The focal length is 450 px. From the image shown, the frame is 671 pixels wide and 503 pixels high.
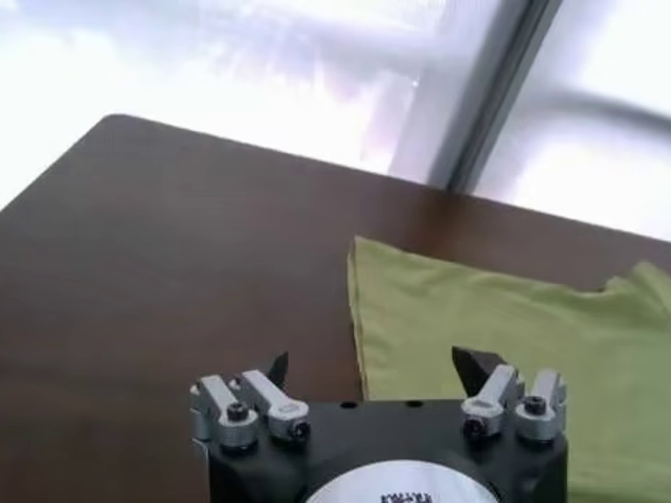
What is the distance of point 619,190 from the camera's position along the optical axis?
87.0 centimetres

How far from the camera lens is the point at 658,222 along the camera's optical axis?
0.91m

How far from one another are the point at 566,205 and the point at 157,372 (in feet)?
2.77

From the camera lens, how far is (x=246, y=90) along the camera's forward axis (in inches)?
29.81

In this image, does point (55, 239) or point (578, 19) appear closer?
point (55, 239)

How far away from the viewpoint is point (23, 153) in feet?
2.65

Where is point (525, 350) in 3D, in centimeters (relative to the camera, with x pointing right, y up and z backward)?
(17.1, -8.9, -39.6)

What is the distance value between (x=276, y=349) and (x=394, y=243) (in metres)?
0.19

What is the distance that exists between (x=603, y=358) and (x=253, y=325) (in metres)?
0.32

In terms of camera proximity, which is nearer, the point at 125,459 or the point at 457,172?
the point at 125,459

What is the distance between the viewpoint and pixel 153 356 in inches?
12.66

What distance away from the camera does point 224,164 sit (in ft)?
1.75

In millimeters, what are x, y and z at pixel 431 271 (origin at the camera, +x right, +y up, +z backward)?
(98, -20, -454)

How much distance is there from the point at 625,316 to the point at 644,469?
0.596ft

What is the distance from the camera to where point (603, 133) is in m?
0.81

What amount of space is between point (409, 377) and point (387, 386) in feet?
0.07

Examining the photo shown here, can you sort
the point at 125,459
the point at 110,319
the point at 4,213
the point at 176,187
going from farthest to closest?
the point at 176,187
the point at 4,213
the point at 110,319
the point at 125,459

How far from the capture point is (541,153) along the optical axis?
2.729ft

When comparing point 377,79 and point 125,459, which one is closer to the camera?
point 125,459

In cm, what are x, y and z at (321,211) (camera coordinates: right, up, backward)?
(-1.5, 4.5, -50.1)

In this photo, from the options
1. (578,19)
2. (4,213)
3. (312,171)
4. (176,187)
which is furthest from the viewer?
(578,19)

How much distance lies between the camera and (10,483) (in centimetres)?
24.6

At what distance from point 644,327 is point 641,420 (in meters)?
0.13
